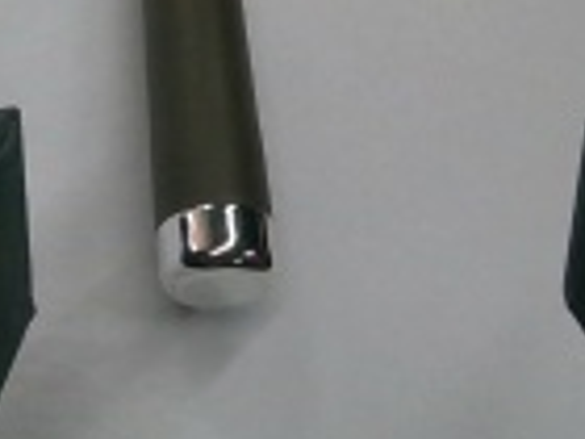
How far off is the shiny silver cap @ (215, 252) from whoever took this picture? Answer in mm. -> Somewhere near 140 mm.
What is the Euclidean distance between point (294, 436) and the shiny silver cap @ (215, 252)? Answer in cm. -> The distance is about 3.5 cm.
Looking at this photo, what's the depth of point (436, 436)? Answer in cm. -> Depth: 16.3 cm.
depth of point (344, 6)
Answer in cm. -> About 20.1 cm from the camera.
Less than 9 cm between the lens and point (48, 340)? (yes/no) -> no
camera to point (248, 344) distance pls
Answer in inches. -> It's 6.1 in away.
